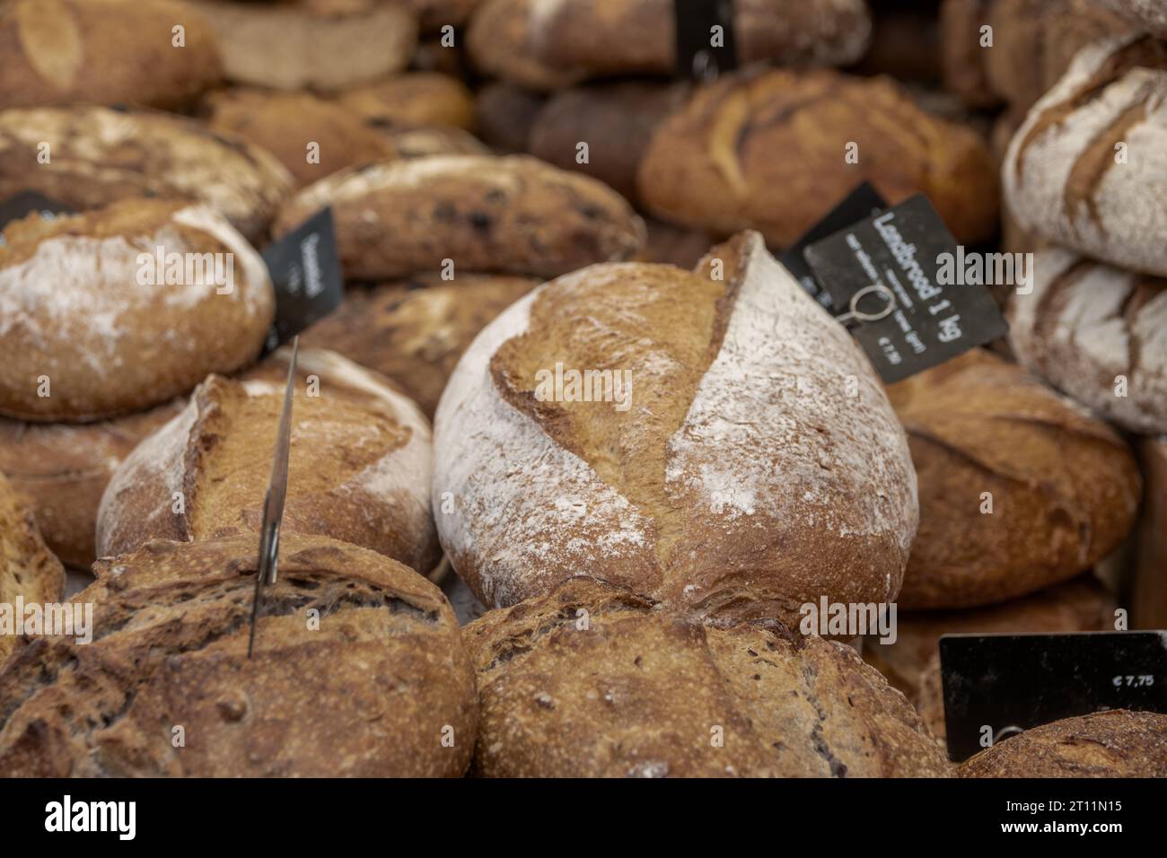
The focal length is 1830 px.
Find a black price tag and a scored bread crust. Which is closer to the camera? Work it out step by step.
Black price tag: pixel (903, 291), depth: about 102.2 cm
Scored bread crust: pixel (680, 698), depth: about 69.9 cm
Comparison: 69.9 < 102.2
Closer: scored bread crust
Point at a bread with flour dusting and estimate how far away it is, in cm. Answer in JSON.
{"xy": [681, 450], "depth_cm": 82.8}
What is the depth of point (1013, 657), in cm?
86.7
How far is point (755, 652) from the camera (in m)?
0.741
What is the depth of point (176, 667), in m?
0.669
